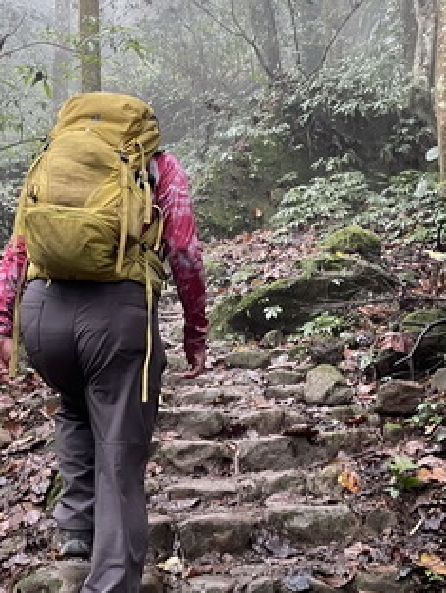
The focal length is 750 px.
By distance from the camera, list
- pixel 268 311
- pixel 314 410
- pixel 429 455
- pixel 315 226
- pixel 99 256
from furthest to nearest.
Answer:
pixel 315 226 > pixel 268 311 > pixel 314 410 > pixel 429 455 > pixel 99 256

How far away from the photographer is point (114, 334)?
3.01 metres

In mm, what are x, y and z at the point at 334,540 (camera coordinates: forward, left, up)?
(3867, -565, -1243)

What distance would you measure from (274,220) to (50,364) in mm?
9376

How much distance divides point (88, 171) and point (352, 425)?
8.87 feet

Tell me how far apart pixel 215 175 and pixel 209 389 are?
26.5ft

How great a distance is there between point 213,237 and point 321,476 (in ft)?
28.7

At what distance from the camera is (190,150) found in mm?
18081

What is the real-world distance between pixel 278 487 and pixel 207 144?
13013 mm

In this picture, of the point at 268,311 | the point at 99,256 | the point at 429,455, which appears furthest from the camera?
the point at 268,311

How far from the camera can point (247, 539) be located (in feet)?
12.9

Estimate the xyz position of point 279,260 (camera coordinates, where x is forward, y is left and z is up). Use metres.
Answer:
(9.85, -0.74, 0.48)

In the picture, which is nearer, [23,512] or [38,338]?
[38,338]

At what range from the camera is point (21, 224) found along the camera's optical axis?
314cm

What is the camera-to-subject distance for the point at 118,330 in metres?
3.02

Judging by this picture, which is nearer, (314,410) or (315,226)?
(314,410)

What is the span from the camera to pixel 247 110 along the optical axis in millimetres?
16754

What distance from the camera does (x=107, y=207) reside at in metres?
2.96

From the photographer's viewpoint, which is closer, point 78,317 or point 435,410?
point 78,317

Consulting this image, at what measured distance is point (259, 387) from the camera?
19.6ft

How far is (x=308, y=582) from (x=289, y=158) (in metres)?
11.0

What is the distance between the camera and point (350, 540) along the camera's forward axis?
3.83 m

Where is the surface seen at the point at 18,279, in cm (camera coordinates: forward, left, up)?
(348, 97, 8)
